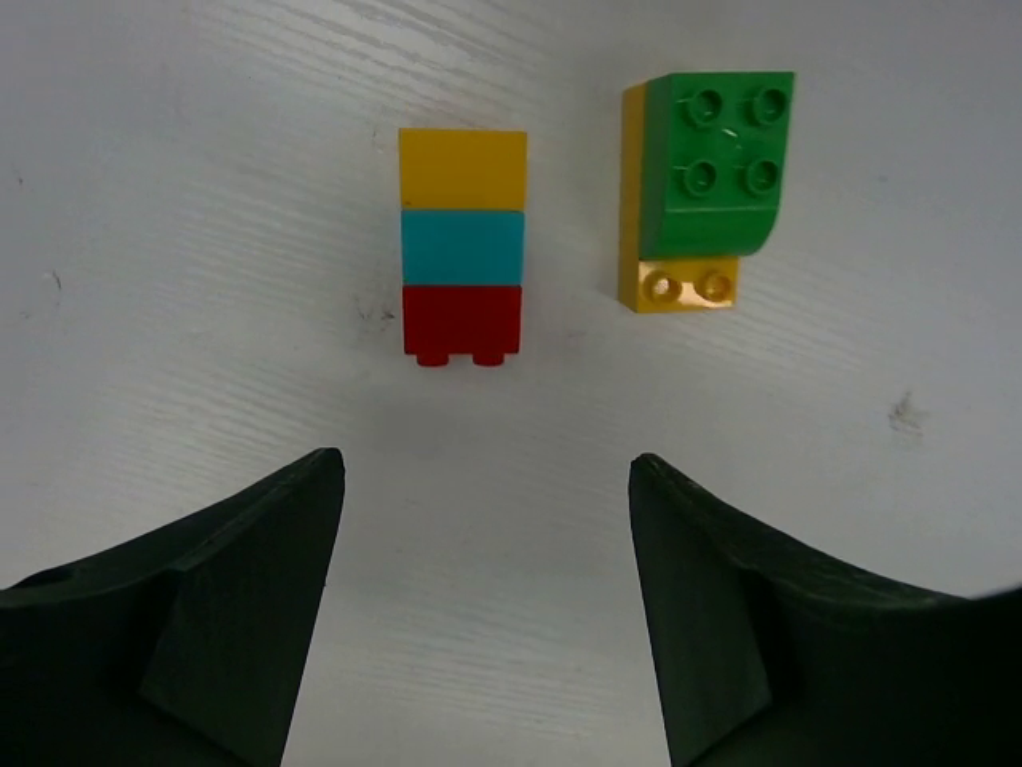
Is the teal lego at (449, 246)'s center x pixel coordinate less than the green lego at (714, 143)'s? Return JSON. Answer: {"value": "yes"}
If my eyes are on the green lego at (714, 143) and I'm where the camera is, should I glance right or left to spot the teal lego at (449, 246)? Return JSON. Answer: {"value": "left"}
